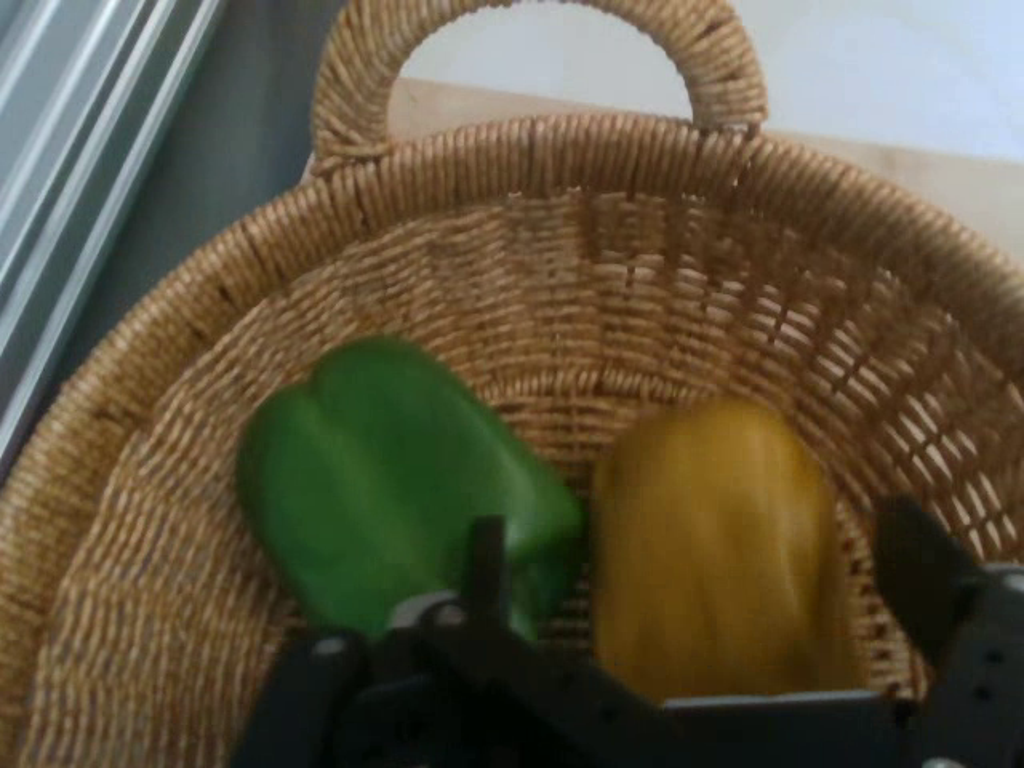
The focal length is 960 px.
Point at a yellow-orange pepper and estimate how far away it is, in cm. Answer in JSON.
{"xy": [720, 530], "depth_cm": 20.6}
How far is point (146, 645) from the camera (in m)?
0.248
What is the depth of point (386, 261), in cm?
26.7
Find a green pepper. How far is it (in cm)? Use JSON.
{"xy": [386, 464], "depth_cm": 23.1}
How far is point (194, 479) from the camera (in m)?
0.259
